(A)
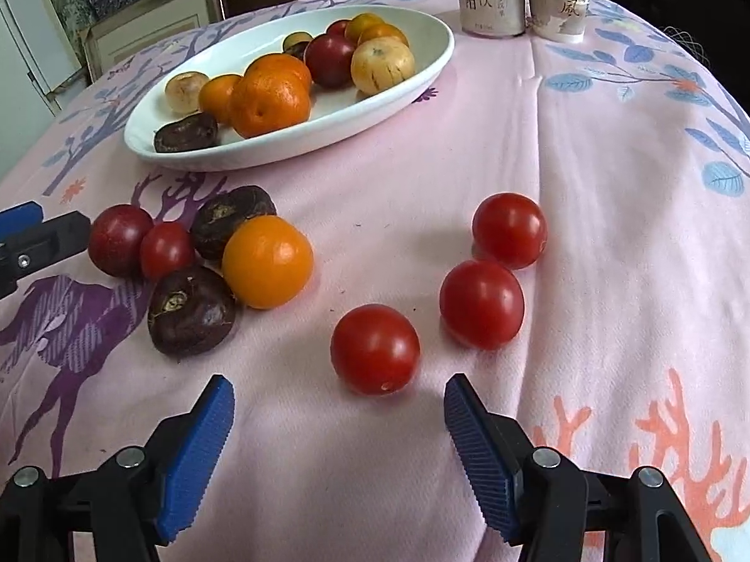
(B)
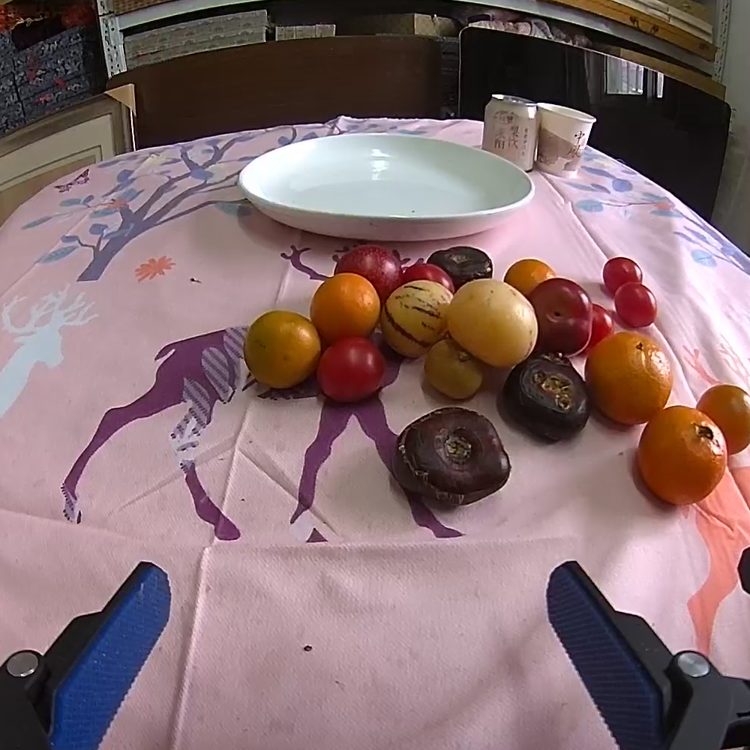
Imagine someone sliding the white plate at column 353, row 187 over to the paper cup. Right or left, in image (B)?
Right
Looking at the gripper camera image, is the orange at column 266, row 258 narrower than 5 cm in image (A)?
Yes
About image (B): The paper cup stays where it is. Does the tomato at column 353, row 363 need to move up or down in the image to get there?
Up
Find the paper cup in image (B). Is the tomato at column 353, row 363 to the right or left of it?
Left
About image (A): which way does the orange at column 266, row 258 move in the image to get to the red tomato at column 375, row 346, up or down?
Down
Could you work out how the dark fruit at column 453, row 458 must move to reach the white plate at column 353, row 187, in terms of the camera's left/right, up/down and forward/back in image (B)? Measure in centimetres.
Left 4.0 cm, up 24.4 cm, forward 21.5 cm
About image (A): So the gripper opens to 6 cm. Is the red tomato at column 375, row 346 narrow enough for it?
Yes
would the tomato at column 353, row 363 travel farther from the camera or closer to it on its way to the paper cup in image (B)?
Farther
